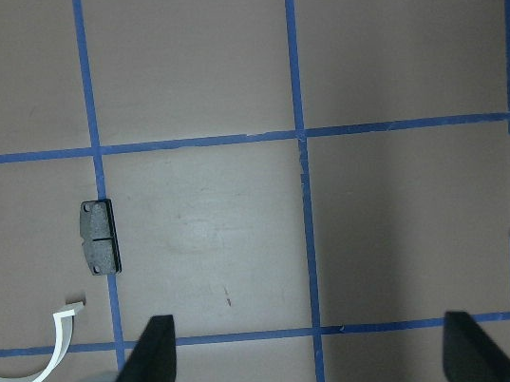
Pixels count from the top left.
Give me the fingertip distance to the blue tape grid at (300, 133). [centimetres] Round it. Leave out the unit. 36
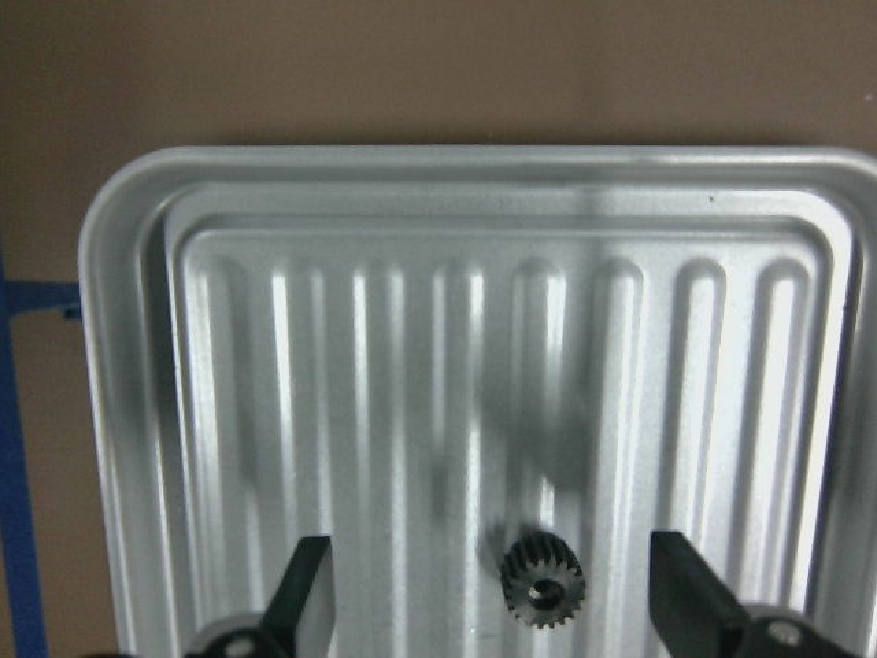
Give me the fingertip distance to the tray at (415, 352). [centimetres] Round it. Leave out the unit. 5
